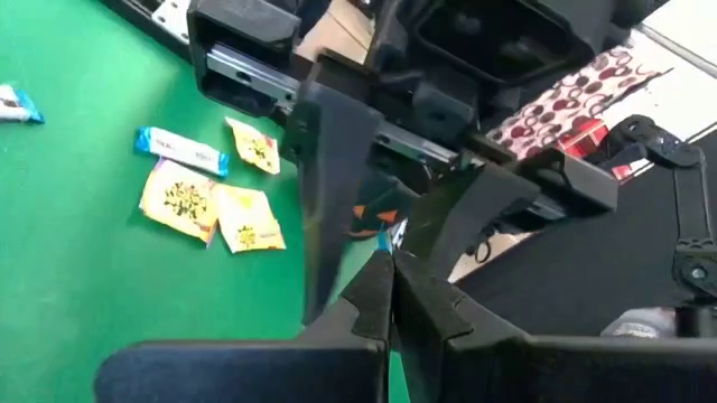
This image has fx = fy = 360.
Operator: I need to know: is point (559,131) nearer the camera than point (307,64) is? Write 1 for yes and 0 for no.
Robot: 0
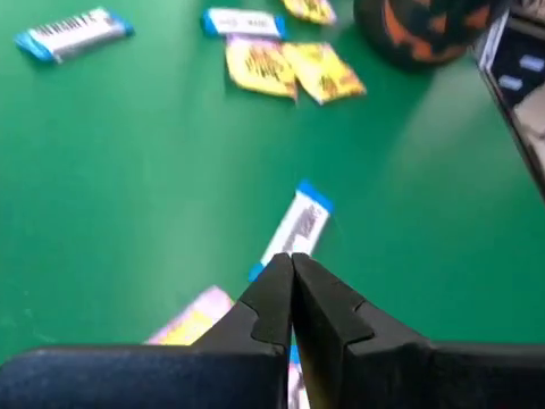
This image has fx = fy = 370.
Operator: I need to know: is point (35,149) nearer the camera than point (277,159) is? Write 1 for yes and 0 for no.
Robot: 1
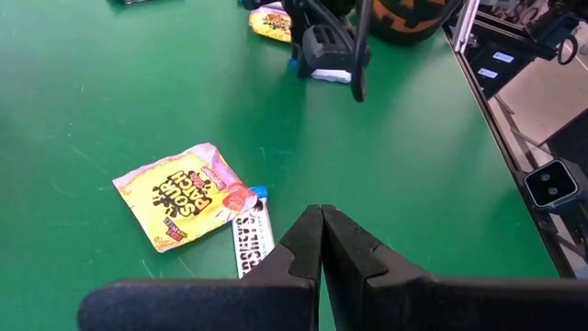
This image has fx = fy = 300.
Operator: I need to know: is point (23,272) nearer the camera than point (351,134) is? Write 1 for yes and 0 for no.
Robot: 1
